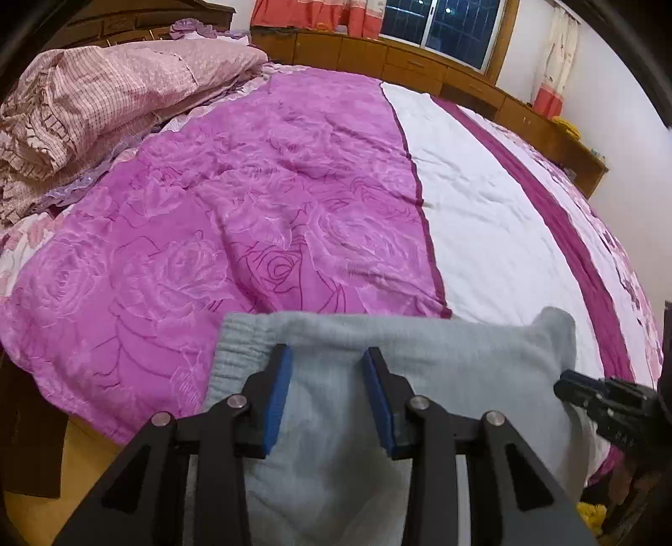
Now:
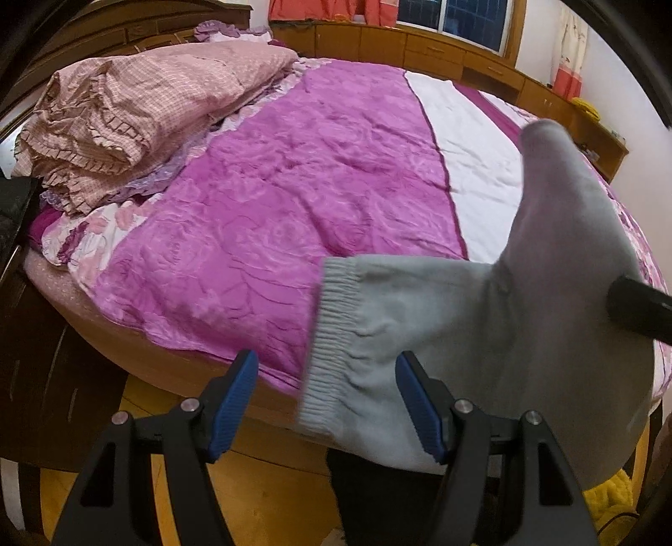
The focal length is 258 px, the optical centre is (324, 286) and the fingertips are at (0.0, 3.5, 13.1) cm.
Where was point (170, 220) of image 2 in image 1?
[65, 241]
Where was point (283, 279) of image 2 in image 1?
[167, 337]
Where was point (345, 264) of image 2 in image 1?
[253, 326]
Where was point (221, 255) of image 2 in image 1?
[105, 292]
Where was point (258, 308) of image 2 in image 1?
[128, 378]
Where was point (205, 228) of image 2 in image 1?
[103, 251]
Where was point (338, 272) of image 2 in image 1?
[241, 338]
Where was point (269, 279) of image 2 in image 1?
[148, 335]
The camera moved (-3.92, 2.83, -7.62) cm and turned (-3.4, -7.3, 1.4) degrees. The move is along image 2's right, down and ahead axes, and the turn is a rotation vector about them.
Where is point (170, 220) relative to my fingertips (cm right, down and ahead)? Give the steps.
Match in image 1: (65, 241)
Lens distortion: too large to triangulate
Depth: about 23.5 cm
Right of the camera: about -16.6 cm
Down from the camera: about -7.2 cm
From the fingertips = (right, down, depth) - fingertips = (-16.6, -7.2, 23.5) - (0.0, 3.5, 13.1) = (-16.6, -10.7, 10.4) cm
Between the fingers? no
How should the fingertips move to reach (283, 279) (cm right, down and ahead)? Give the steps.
Match in image 1: (167, 337)
Lens distortion: too large to triangulate
Depth: about 21.0 cm
Right of the camera = (x - centre x) * depth / focal length = (283 - 324) * 21.0 / 258 = -3.3 cm
Down from the camera = (y - centre y) * depth / focal length = (279 - 286) * 21.0 / 258 = -0.6 cm
From the fingertips = (right, down, depth) - fingertips = (-3.3, -0.6, 21.0) - (0.0, 3.5, 13.1) = (-3.3, -4.1, 7.9) cm
Between the fingers? no
